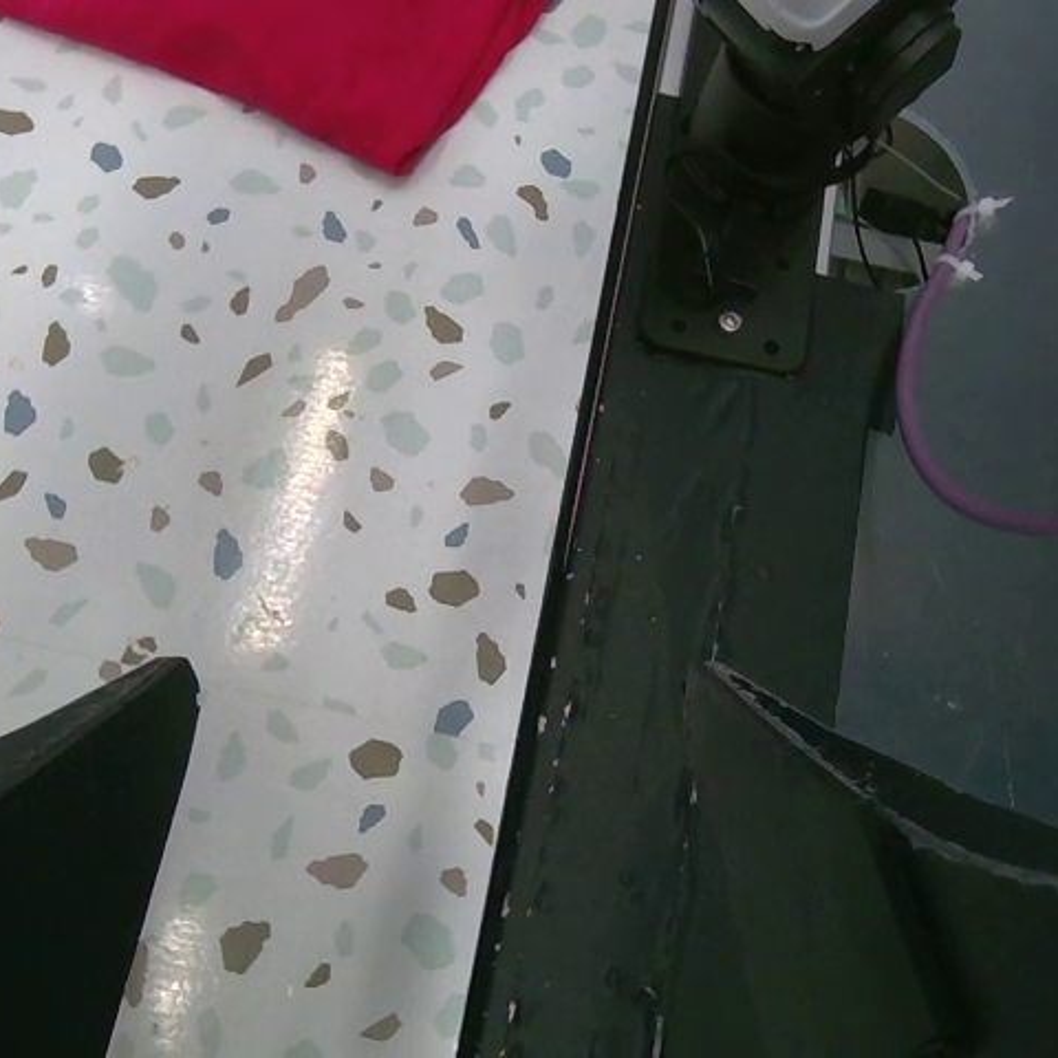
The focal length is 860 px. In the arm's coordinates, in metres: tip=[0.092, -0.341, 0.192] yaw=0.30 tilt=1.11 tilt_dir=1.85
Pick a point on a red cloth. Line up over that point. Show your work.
Red cloth: pixel (371, 78)
Going straight down, the gripper lands at: (441, 727)
Offset right in the picture ≈ -0.034 m
Offset up in the picture ≈ 0.270 m
Picture right, in the arm's axes = (cos(yaw), sin(yaw)) = (cos(0.30), sin(0.30)) = (0.955, 0.296)
Picture up, in the arm's axes = (-sin(yaw), cos(yaw)) = (-0.296, 0.955)
Move = offset right * picture right + offset up * picture up = -0.034 * (0.955, 0.296) + 0.270 * (-0.296, 0.955) = (-0.112, 0.248) m
Target = tip + move = (0.092, -0.341) + (-0.112, 0.248) = (-0.020, -0.093) m
Distance to move = sqrt((-0.112)^2 + 0.248^2) = 0.272 m
Lined up to begin with (within 0.02 m)? 0.272 >= 0.02, so no
